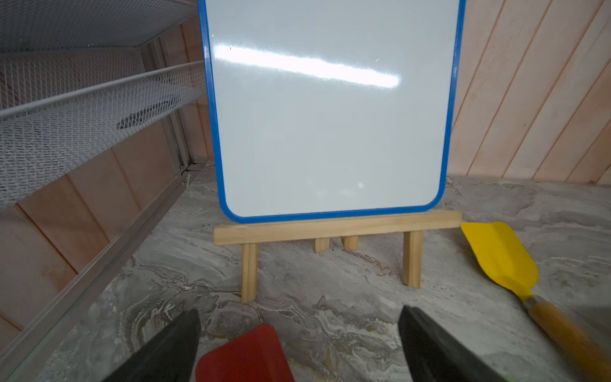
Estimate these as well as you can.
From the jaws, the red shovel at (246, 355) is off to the left as seen in the photo.
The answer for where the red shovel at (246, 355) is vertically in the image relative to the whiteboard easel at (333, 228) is down.
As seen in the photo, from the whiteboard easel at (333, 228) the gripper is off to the left.
